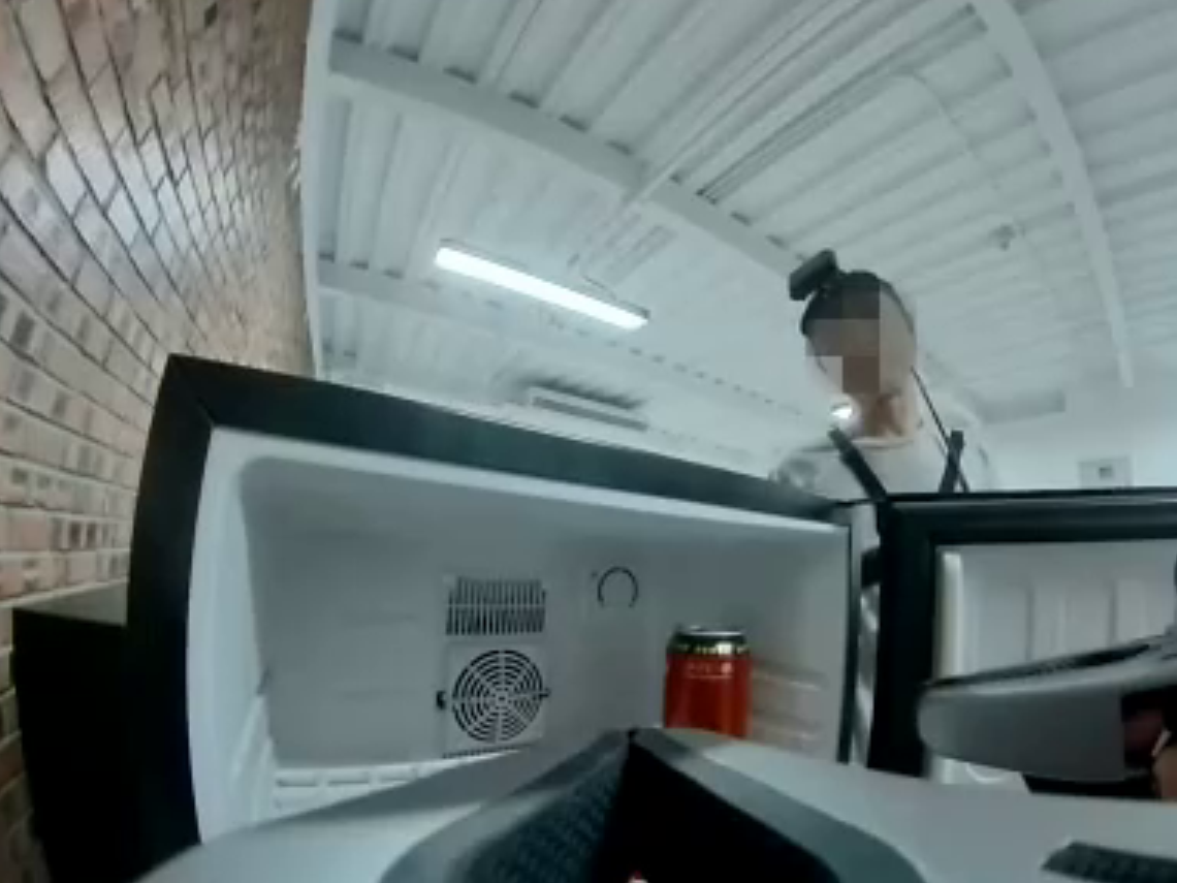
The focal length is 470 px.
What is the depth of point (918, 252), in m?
1.96
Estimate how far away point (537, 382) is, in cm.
371.5
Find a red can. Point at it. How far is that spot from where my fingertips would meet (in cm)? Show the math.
Where the fingertips would meet: pixel (655, 709), depth ≈ 11.0 cm
Red can: pixel (710, 673), depth ≈ 31.5 cm
Forward = object depth - fingertip depth = 31.5 - 11.0 = 20.5 cm
Right of the fingertips ≈ 5.4 cm
Down from the fingertips ≈ 7.4 cm
Total distance = sqrt(forward^2 + right^2 + down^2) = sqrt(20.5^2 + 5.4^2 + 7.4^2) = 22.5 cm
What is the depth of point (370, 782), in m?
0.27
